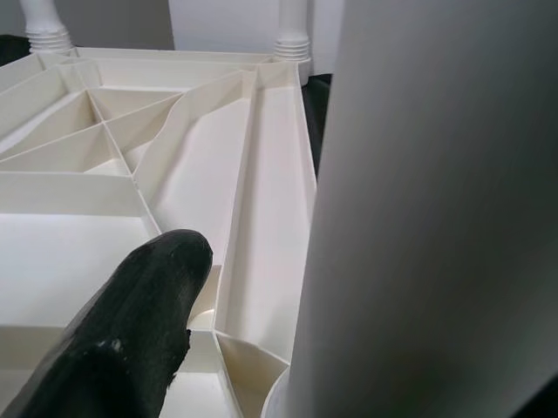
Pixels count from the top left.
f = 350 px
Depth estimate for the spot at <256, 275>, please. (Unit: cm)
18.2 centimeters
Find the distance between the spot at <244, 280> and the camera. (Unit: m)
0.178 meters
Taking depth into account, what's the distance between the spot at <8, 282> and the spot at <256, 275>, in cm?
11.7 centimeters
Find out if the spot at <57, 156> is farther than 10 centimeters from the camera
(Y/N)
Y
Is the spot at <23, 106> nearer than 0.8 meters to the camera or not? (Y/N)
Y
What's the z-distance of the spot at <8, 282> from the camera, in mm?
165 millimeters
